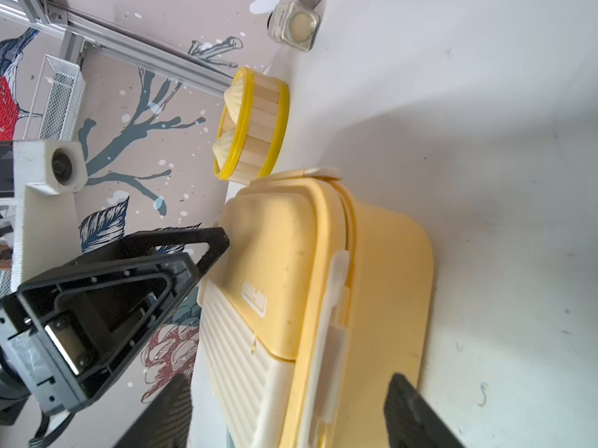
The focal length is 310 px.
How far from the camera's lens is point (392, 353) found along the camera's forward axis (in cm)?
15.6

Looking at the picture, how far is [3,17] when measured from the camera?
1.816ft

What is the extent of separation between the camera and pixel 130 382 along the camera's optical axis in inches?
26.35

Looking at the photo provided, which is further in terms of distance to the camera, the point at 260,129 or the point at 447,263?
the point at 260,129

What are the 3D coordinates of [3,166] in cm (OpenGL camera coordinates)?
(-17.3, 3.1, -16.9)

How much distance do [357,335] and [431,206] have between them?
0.09 meters

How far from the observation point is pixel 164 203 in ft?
2.28

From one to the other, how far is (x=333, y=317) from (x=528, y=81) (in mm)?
137

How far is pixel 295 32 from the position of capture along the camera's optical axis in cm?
37.6

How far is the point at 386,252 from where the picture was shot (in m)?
0.15

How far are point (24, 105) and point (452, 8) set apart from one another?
2.475ft

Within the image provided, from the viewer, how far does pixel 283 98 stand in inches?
16.75

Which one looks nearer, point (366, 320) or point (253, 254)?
point (366, 320)

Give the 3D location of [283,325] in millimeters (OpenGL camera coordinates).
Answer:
(-7, -42, -137)

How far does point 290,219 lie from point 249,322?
0.199 ft

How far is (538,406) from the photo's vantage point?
0.12 m

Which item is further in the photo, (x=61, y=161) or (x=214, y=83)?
(x=214, y=83)

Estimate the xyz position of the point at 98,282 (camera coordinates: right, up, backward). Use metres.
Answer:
(-0.103, -0.028, -0.152)

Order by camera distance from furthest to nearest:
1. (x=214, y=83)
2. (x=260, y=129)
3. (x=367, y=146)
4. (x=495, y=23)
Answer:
(x=214, y=83) → (x=260, y=129) → (x=367, y=146) → (x=495, y=23)

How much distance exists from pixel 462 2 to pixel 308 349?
0.692 ft

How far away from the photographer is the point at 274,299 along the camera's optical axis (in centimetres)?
14.4

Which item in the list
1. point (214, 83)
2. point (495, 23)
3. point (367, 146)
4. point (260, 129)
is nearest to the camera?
point (495, 23)

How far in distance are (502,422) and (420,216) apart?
0.10 metres
